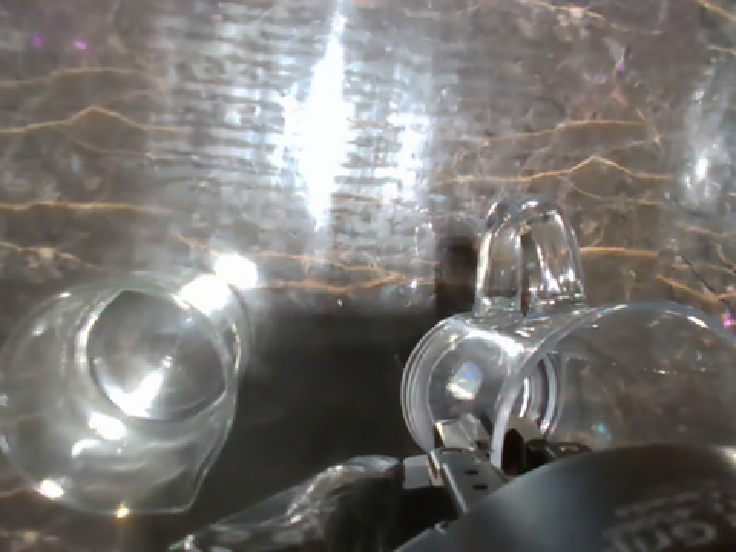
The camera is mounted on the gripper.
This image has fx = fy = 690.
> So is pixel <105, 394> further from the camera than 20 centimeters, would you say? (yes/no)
Yes.
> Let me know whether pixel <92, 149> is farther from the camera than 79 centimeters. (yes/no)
No.
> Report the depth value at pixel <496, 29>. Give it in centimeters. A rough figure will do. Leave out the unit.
36
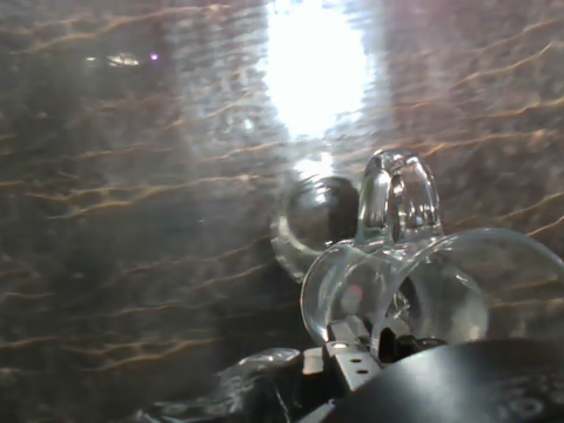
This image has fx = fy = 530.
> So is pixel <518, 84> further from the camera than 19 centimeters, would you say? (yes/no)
Yes.
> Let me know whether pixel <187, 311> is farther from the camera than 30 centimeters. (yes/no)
Yes.
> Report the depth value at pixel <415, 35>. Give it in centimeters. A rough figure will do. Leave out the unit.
46
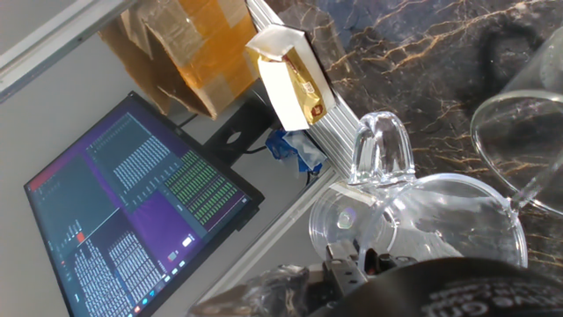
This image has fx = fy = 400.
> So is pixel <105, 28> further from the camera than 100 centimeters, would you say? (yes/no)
No.
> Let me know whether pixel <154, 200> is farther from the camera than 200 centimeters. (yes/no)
No.
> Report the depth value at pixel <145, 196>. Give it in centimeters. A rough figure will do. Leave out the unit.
69
